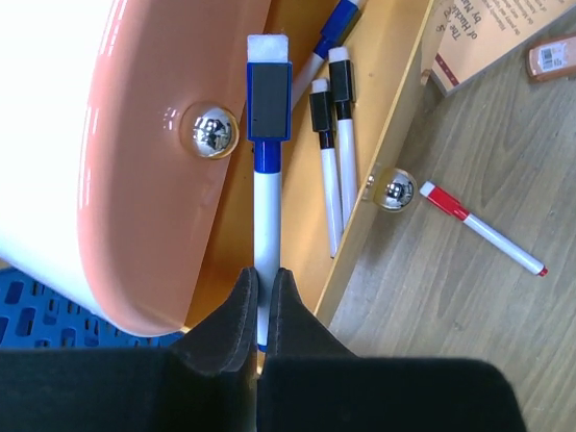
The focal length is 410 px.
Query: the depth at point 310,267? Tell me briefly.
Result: The estimated depth of point 310,267 from the camera is 10.5 inches.
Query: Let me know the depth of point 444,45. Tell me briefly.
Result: From the viewpoint of this photo, point 444,45 is 11.8 inches away.
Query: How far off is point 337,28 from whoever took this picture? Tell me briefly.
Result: Looking through the camera, point 337,28 is about 9.2 inches away.
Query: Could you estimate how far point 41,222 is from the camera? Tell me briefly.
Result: The estimated depth of point 41,222 from the camera is 5.7 inches.
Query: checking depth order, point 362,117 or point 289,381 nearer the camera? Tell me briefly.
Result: Between point 362,117 and point 289,381, the one closer to the camera is point 289,381.
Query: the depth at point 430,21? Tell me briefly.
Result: Along the camera's viewing axis, point 430,21 is 6.8 inches out.
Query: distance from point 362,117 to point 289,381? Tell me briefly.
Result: The distance from point 362,117 to point 289,381 is 9.1 inches.
